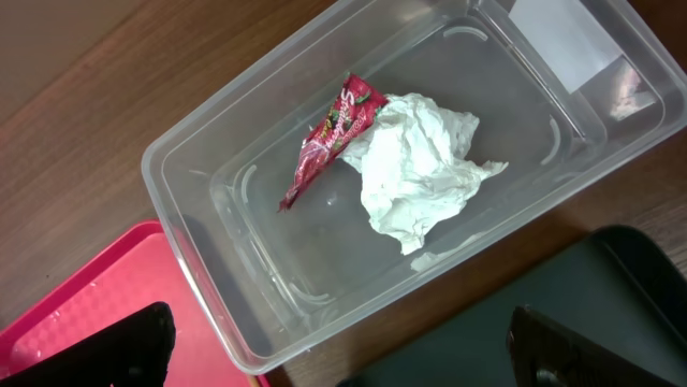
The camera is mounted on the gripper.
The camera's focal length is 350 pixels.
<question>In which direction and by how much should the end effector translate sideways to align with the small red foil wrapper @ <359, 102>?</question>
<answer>0.6 in to the right</answer>
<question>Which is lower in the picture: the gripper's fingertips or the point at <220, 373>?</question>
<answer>the point at <220, 373></answer>
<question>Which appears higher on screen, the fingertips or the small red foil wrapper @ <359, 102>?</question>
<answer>the small red foil wrapper @ <359, 102></answer>
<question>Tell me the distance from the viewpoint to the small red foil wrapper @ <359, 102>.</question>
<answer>11.6 in</answer>
